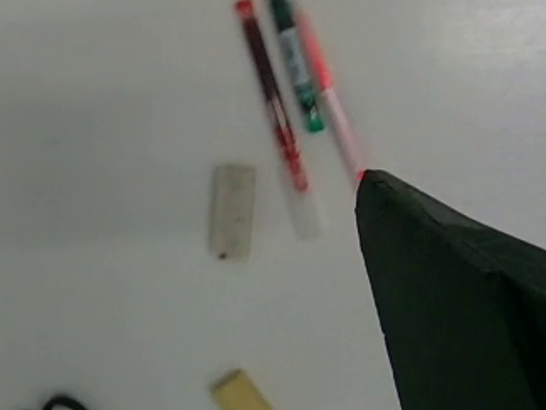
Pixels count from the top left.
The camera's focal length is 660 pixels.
- Horizontally in the frame, is the pale red pen at <325, 81> to the right or left of the hand?
= right
- Is the dark red pen at <276, 111> to be moved right or left in the image to line up with the gripper, which stays still?
= left
- Is the small cream eraser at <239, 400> positioned to the right of the end effector? True or false?
= true
- Looking at the frame, which way is the dark red pen at <276, 111> from the small cream eraser, up or down?
= up
